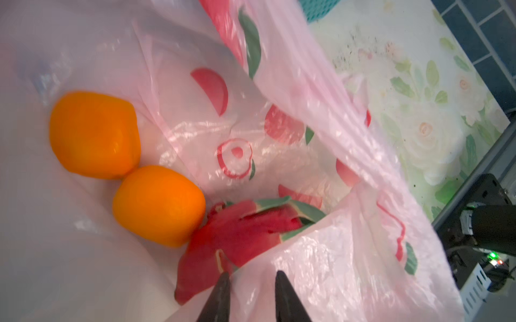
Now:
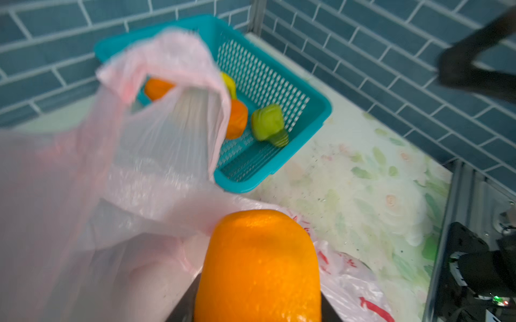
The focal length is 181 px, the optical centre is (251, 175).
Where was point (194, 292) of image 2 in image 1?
on the gripper
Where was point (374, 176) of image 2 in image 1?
[416, 96]
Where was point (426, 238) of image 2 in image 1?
[446, 181]
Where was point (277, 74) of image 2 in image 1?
out of view
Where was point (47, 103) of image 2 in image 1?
out of view
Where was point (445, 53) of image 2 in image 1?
moved
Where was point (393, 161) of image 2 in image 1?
[446, 86]
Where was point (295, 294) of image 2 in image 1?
moved
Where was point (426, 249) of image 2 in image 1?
[441, 191]
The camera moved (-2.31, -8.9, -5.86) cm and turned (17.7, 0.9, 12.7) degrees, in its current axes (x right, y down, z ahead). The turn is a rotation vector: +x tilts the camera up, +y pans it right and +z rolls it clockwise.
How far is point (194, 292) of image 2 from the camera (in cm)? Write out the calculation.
Same point in image 1: it moves with the camera, so can't triangulate
Estimated depth ≈ 7.8 cm
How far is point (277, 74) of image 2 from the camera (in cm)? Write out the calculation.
Same point in image 1: out of view, so can't triangulate
Estimated depth ≈ 37.0 cm
